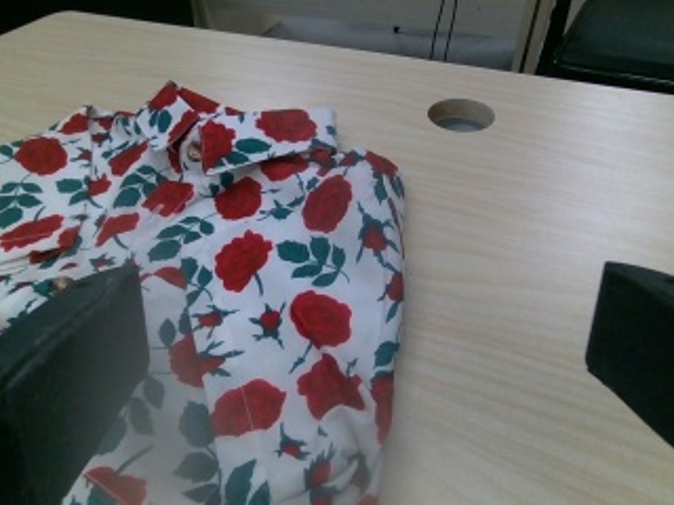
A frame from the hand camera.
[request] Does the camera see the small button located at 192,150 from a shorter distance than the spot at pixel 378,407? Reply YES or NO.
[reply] NO.
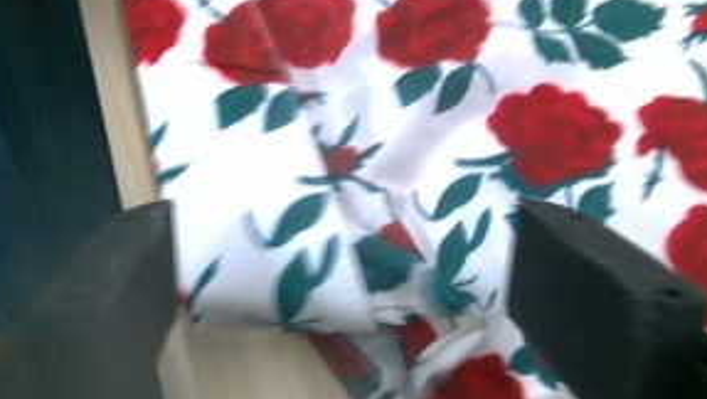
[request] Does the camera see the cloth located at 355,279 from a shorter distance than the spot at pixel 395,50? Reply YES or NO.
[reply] YES.
